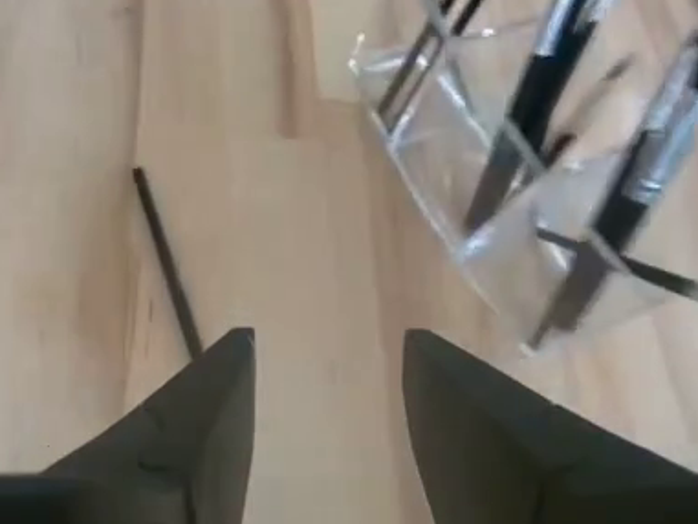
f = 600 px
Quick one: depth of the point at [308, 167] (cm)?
approximately 29.4 centimetres

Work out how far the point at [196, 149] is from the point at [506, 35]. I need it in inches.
approximately 8.2 inches

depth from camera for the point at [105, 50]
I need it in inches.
approximately 11.3 inches

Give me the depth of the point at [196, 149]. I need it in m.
approximately 0.281 metres

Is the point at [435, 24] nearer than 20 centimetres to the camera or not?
no

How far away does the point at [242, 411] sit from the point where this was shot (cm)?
approximately 8.0 centimetres

